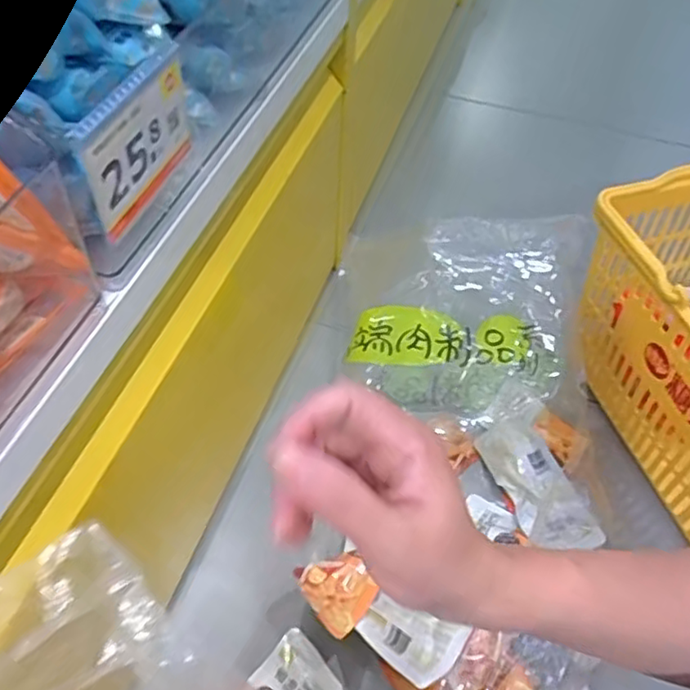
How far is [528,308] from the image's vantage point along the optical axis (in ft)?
2.297

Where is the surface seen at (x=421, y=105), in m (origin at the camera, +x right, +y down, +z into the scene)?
(0.154, -0.480, 1.277)

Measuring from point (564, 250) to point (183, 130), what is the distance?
1.627ft

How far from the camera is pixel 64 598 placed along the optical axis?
277mm

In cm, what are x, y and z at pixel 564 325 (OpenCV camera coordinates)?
(24.2, -2.1, 70.0)

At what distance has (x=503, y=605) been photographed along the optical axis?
0.279 m

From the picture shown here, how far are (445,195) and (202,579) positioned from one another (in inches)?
42.56

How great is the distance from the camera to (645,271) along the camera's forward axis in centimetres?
60.4

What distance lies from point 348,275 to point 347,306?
0.042 metres

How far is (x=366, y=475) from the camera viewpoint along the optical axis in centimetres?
28.1

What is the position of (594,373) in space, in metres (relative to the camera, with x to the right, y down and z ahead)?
(0.318, 0.036, 0.809)

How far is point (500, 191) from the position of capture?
1395 millimetres

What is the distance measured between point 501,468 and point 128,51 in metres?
0.541

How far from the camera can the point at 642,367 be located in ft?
2.171

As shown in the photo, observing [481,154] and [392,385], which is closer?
[392,385]

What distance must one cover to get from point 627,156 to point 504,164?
239 millimetres

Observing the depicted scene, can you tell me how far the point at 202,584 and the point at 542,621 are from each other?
0.432m

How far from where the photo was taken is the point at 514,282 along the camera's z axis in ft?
2.298

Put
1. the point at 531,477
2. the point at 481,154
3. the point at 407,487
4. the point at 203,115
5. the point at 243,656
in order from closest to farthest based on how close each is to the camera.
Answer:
1. the point at 407,487
2. the point at 203,115
3. the point at 243,656
4. the point at 531,477
5. the point at 481,154

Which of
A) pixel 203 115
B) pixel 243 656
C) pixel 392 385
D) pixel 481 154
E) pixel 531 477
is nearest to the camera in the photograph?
pixel 203 115

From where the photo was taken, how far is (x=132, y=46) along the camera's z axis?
1.188 feet

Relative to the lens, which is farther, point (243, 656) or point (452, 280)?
point (452, 280)
